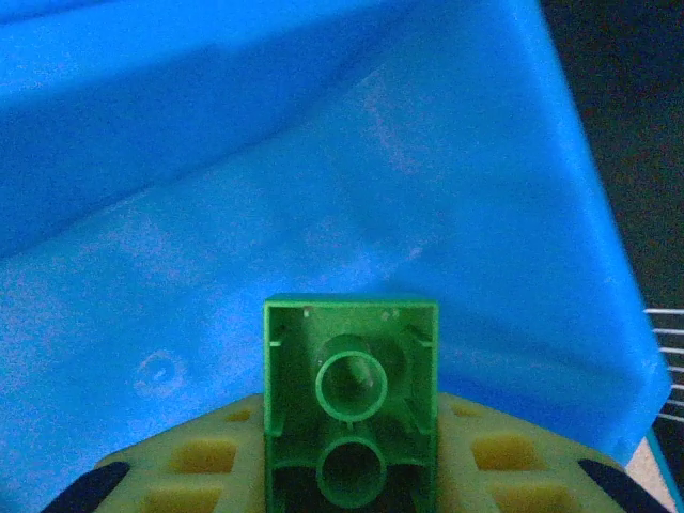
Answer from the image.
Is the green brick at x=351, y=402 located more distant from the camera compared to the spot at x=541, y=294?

No

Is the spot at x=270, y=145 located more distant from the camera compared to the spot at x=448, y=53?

Yes

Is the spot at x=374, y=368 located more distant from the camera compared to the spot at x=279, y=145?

No

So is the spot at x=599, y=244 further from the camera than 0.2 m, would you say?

No

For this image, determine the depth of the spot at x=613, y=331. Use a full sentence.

Looking through the camera, the spot at x=613, y=331 is about 0.148 m away.

